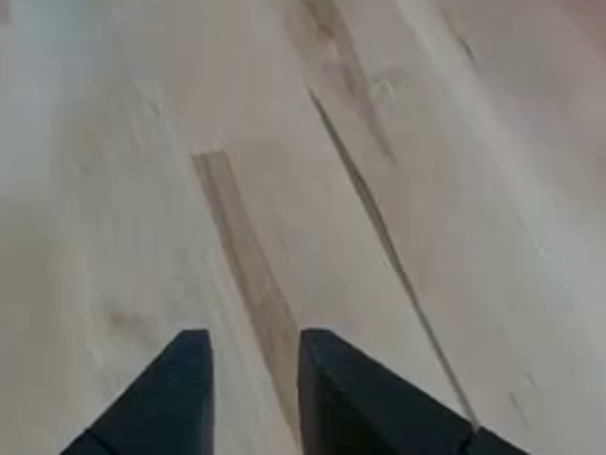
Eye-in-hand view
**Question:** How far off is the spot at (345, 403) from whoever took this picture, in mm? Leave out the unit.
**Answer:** 91

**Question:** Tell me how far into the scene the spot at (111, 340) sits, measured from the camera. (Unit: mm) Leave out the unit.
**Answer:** 209

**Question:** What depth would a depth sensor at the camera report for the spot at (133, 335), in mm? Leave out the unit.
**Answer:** 210

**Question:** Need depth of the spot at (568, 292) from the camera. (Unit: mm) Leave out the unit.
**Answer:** 224

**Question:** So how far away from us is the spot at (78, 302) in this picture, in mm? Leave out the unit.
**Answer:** 214

